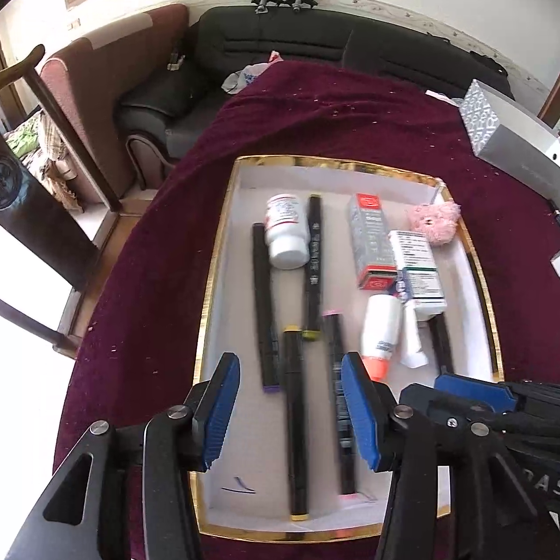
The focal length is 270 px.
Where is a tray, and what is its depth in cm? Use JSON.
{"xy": [241, 498], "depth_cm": 15.0}
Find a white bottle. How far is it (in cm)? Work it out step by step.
Position in the image: (285, 221)
Edge pixels: (265, 235), (308, 228)
Apparent size = √((308 - 265)² + (235 - 228)²) = 44 px
Physical size ≈ 3.5 cm
Depth = focal length · physical size / apparent size = 270 · 3.5 / 44 = 21.5 cm
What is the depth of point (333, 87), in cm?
41.5
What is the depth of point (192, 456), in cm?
6.3
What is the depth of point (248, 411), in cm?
17.9
